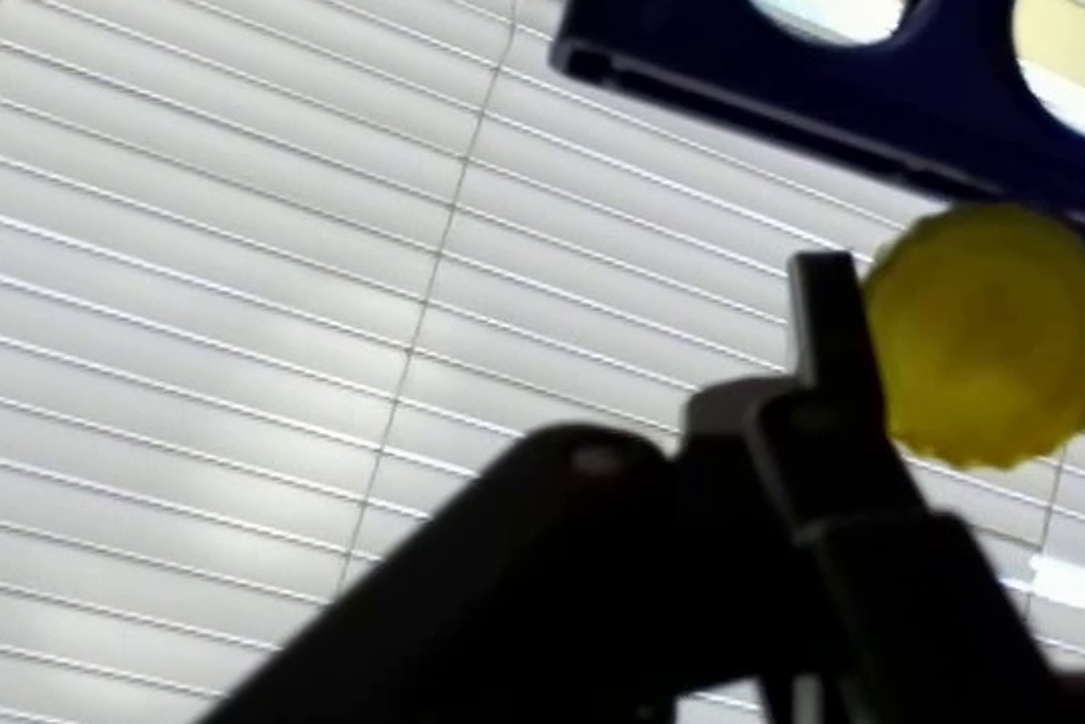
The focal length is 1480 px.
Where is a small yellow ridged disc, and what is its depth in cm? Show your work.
Pixel: (989, 287)
Edge pixels: (972, 204), (1023, 461)
Span in the image = sqrt((1023 - 972)^2 + (461 - 204)^2) = 262 px
Actual span ≈ 2.7 cm
Depth = focal length * actual span / span in the image = 1480 * 2.7 / 262 = 15.3 cm
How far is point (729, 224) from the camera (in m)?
0.68
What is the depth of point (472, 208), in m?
0.63
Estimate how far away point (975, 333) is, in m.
0.15
